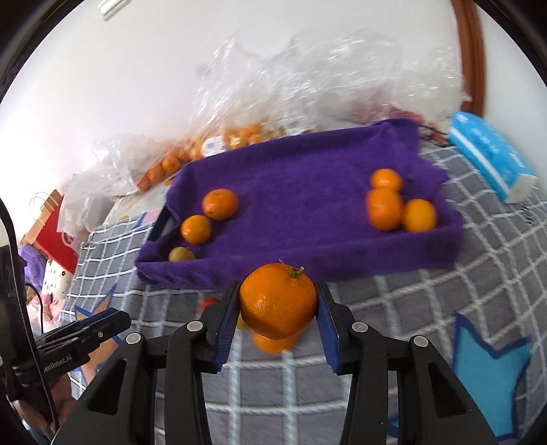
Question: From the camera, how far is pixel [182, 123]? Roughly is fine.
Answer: Pixel [182, 123] appears at a camera distance of 42 centimetres.

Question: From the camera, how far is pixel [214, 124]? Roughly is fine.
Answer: Pixel [214, 124] appears at a camera distance of 35 centimetres.

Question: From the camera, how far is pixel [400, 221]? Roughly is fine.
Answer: Pixel [400, 221] appears at a camera distance of 17 centimetres.

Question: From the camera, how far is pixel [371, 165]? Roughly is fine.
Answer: Pixel [371, 165] appears at a camera distance of 24 centimetres.

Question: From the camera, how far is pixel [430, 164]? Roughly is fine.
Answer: Pixel [430, 164] appears at a camera distance of 17 centimetres.

